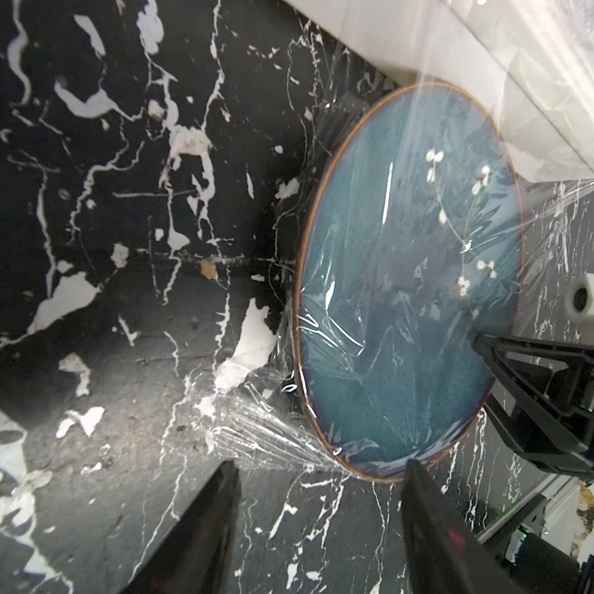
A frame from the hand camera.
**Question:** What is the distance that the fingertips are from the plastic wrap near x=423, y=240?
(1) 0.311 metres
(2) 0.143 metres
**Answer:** 2

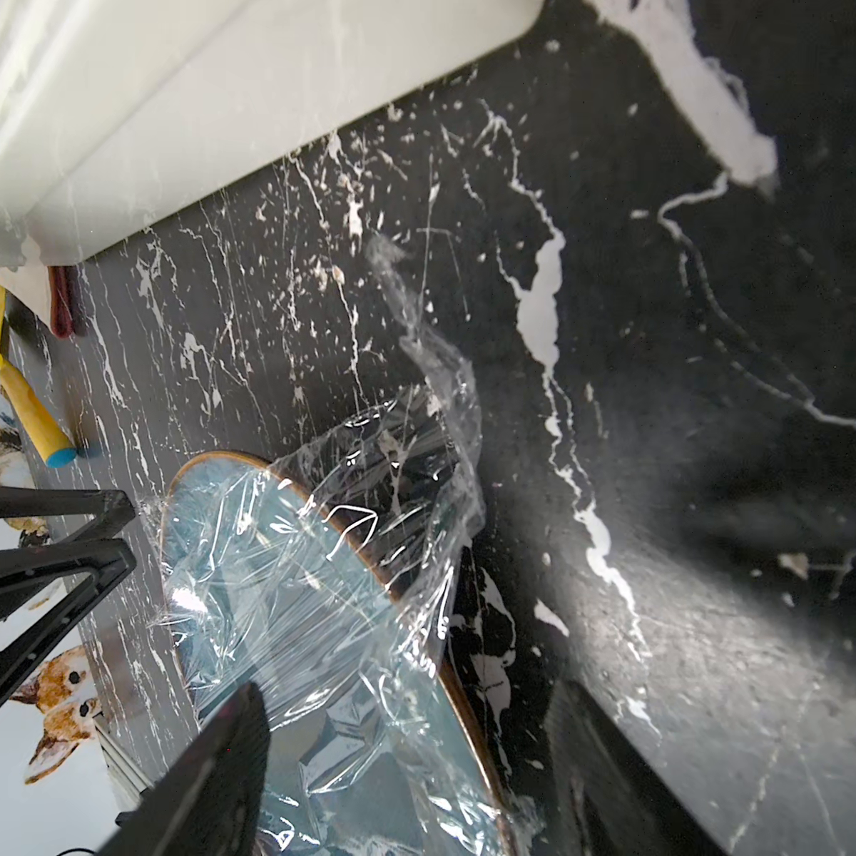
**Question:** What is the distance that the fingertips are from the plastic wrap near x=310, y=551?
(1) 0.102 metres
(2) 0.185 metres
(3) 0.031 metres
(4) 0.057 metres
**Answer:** 1

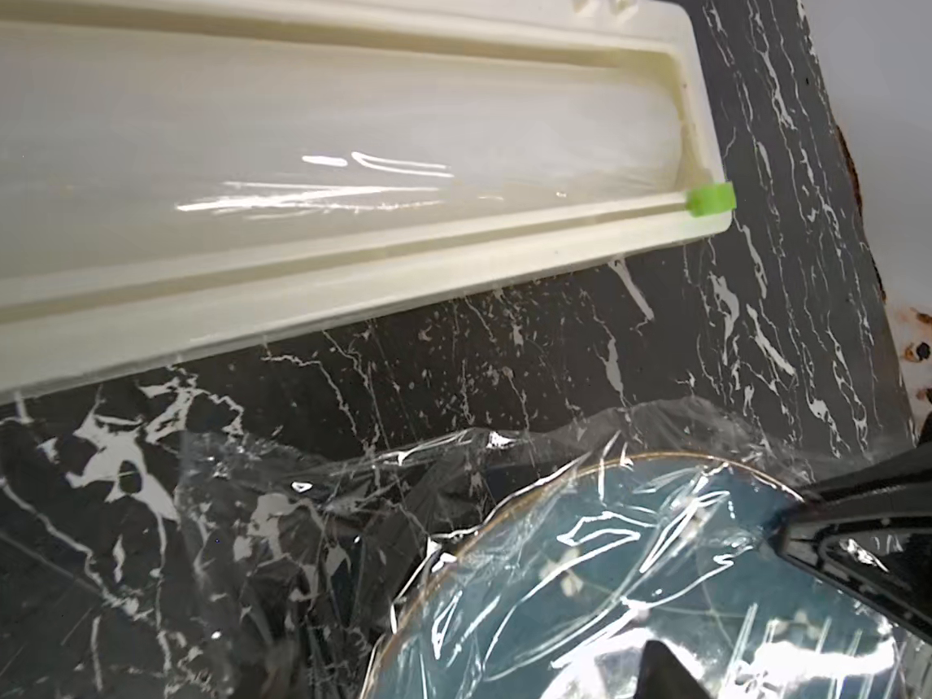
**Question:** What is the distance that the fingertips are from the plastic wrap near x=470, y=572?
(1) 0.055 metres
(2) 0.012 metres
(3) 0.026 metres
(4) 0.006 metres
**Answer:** 1

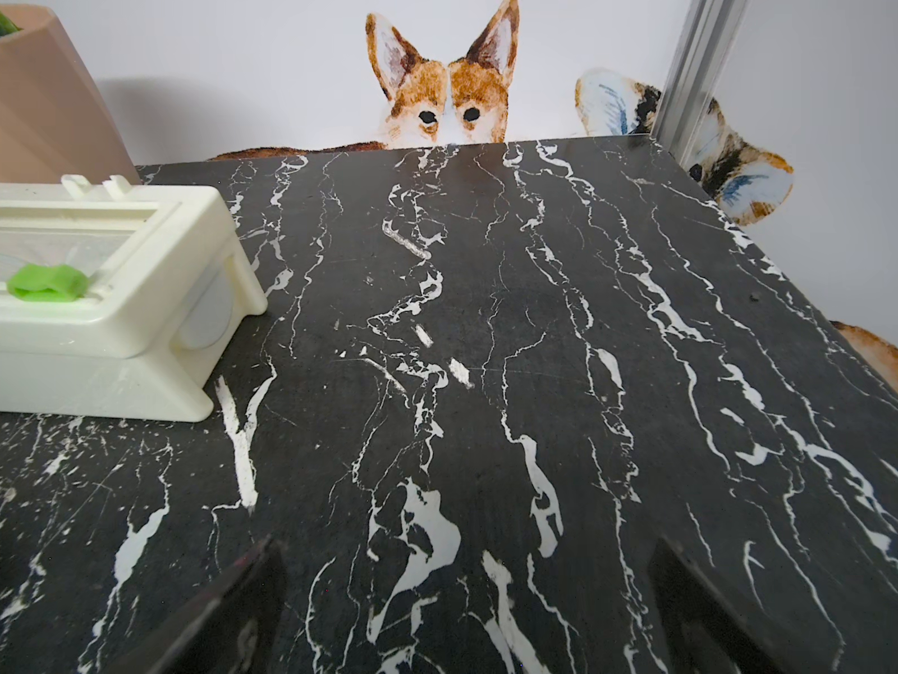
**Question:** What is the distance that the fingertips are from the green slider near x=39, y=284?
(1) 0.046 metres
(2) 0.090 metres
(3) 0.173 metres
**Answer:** 3

